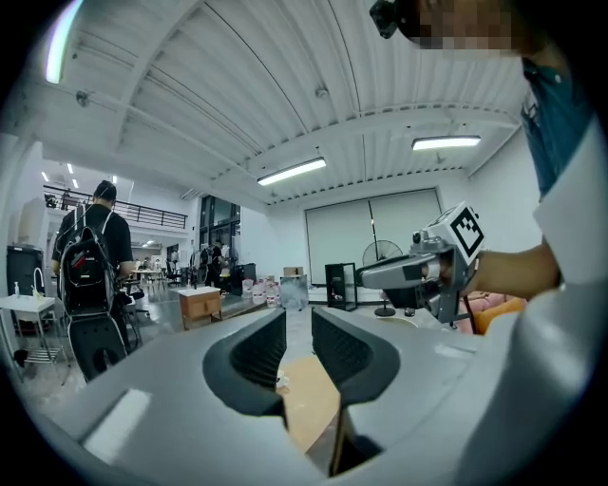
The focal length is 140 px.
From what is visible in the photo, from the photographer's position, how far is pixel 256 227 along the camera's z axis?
446.3cm

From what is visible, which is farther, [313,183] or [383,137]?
[313,183]

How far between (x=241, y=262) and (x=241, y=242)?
26.64 inches

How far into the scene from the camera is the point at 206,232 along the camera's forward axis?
550.8 cm

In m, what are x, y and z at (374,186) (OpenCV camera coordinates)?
(1.769, -1.325, 3.123)

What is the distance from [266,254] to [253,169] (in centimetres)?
259.8

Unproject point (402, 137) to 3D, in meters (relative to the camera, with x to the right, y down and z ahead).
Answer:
(1.592, -1.649, 1.689)

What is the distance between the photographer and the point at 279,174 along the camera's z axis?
207.2cm

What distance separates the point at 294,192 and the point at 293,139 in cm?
177.3

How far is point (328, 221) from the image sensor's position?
3730 mm

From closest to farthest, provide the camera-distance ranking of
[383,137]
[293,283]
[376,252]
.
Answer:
[383,137]
[376,252]
[293,283]

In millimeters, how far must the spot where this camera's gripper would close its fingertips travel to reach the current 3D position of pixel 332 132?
2125

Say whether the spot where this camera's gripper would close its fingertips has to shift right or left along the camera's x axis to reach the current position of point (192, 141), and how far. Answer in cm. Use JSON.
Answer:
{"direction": "left", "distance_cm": 152.5}

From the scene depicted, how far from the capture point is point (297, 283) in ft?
10.632

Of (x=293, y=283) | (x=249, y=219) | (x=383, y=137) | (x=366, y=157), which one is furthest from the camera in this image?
(x=249, y=219)

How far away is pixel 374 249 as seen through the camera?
9.381ft

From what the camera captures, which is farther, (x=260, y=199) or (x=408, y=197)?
(x=260, y=199)

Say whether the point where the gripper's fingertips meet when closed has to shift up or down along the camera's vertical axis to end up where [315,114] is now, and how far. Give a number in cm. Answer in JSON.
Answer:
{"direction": "up", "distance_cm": 159.7}

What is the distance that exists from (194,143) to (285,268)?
11.047ft

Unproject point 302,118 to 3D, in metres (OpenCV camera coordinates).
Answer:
(0.013, -1.538, 1.463)

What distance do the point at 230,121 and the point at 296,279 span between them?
10.310 feet

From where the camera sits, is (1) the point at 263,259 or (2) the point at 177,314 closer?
(2) the point at 177,314

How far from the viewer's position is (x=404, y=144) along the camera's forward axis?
6.104 ft

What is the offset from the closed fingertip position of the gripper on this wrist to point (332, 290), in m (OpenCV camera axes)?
(0.653, 1.031, 2.870)

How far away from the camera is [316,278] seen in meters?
3.736

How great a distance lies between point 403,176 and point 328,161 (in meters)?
2.027

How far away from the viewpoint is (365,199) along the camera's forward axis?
3.395 meters
